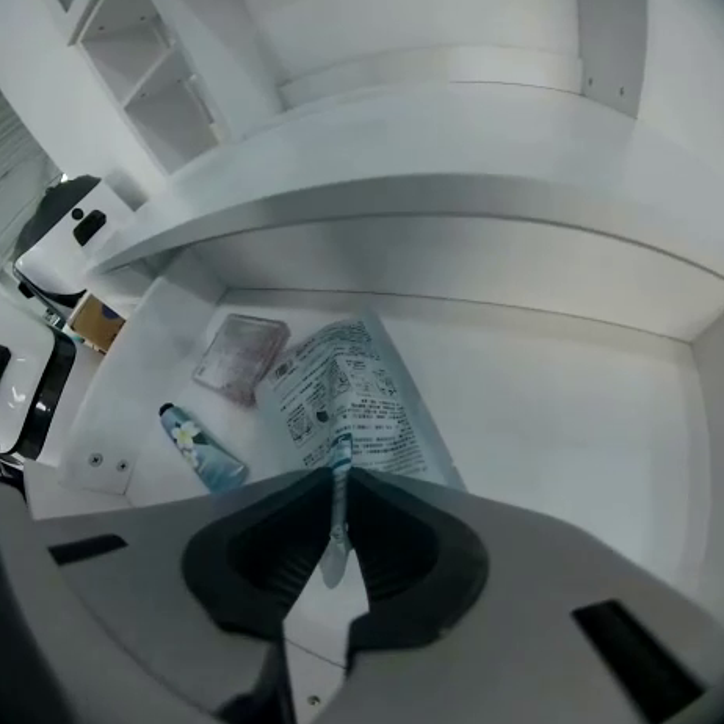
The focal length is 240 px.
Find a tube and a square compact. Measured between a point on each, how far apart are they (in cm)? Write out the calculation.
Tube: pixel (199, 448), depth: about 17.3 cm
Square compact: pixel (240, 354), depth: about 21.6 cm
Offset in the image plane: about 8.1 cm
Depth offset = 21.6 - 17.3 = 4.3 cm
Distance = sqrt(offset in the image plane^2 + depth offset^2) = sqrt(8.1^2 + 4.3^2) = 9.2 cm
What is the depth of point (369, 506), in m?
0.082
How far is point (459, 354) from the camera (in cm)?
16.4
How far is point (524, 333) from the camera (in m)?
0.156
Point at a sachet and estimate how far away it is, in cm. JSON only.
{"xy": [351, 395], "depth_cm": 13.2}
